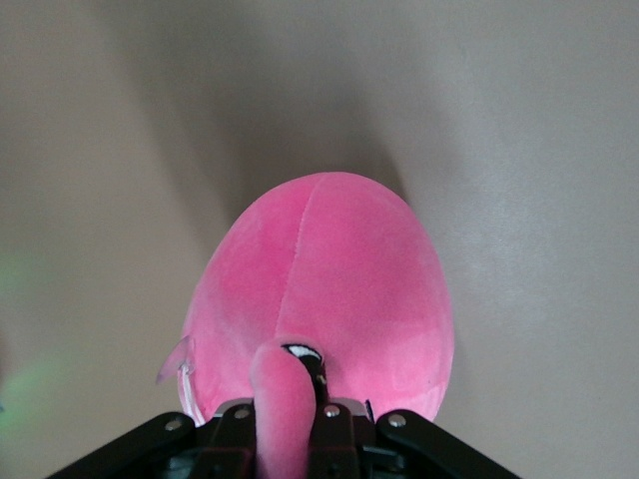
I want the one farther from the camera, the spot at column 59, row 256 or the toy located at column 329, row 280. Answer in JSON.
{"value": "spot at column 59, row 256"}
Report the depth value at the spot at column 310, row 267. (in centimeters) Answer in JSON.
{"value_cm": 17.7}
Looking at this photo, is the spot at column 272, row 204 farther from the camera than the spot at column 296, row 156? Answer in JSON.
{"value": false}
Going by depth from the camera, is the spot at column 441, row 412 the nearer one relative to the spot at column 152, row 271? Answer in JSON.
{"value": true}
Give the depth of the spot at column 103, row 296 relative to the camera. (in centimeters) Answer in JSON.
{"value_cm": 43.4}
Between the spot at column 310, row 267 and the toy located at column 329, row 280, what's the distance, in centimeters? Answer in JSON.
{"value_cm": 1.1}
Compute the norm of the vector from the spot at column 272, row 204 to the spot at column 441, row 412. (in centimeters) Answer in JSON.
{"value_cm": 26.6}
